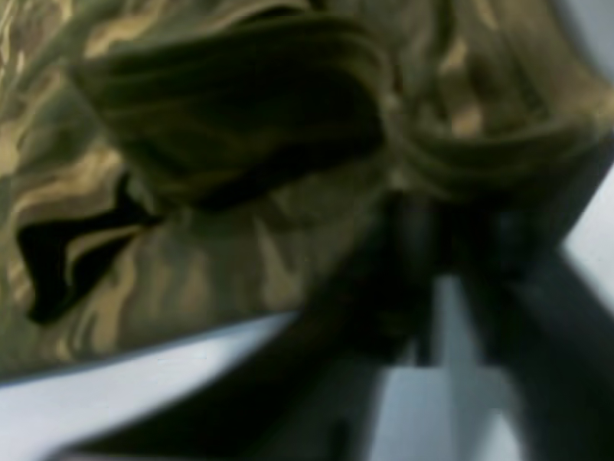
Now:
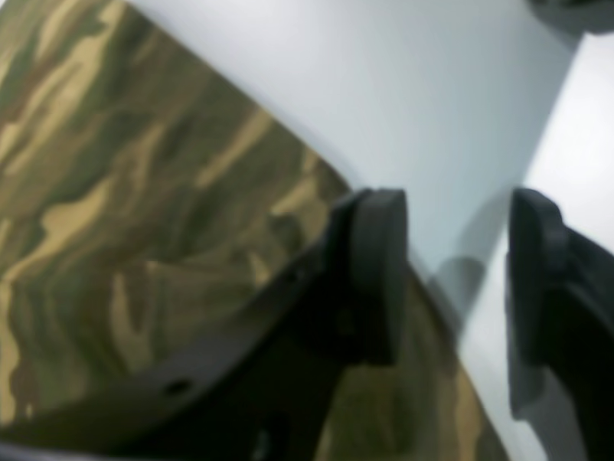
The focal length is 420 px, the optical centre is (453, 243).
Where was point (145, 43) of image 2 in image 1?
out of view
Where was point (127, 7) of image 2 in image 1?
out of view
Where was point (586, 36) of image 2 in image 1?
out of view
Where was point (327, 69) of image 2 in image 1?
out of view
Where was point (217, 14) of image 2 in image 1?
out of view
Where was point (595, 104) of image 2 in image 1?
out of view
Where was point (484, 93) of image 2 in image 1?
out of view
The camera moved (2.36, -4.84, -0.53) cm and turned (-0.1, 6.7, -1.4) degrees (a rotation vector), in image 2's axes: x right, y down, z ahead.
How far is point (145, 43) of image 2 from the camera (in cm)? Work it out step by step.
Match in image 1: out of view, so can't triangulate
Depth ~ 18.0 cm
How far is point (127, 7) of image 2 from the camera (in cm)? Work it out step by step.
Match in image 1: out of view, so can't triangulate
Depth ~ 18.8 cm
